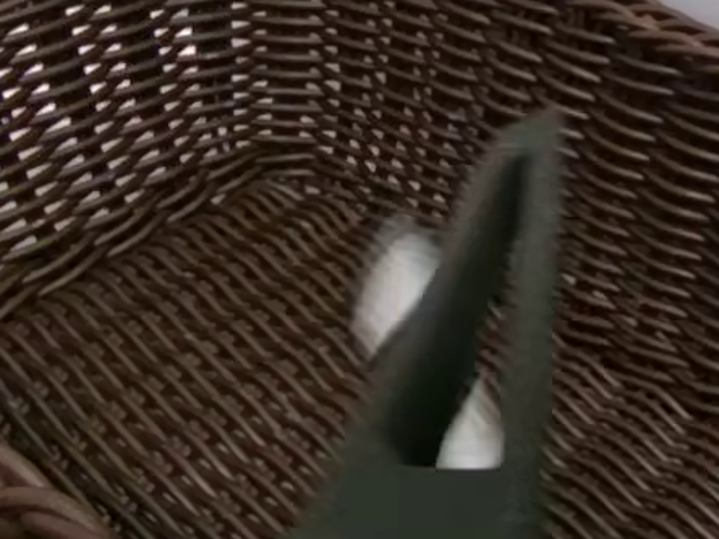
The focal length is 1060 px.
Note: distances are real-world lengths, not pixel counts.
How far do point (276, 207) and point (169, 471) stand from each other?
110mm

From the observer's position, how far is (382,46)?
0.340 m

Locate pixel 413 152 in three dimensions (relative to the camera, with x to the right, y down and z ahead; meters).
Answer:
(0.019, -0.038, 0.349)

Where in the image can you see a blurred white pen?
[410,293]

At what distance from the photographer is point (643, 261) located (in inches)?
11.48

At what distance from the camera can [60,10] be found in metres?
0.316

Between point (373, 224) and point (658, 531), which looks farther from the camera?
point (373, 224)

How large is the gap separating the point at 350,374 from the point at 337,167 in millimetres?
91

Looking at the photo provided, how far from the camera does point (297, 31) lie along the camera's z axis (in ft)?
1.172

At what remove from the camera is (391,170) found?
0.359 m

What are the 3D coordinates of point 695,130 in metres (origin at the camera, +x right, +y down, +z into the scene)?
(0.087, -0.036, 0.264)

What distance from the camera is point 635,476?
277mm

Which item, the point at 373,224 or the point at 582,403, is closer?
the point at 582,403

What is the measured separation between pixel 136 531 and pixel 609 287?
138 mm

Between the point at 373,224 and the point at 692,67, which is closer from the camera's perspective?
the point at 692,67

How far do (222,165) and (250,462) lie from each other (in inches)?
4.67

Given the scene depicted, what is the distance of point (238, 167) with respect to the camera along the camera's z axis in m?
0.373

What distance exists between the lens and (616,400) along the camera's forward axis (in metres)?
0.297
